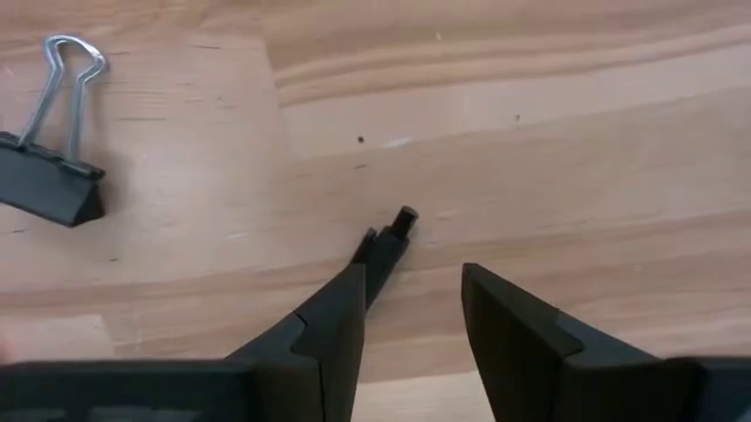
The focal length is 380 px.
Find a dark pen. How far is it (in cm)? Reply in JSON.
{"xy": [385, 244], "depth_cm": 12.4}
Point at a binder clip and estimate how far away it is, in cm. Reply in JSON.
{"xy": [49, 176], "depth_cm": 11.7}
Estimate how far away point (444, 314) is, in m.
0.136
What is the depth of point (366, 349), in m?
0.142
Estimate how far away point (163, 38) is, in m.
0.114
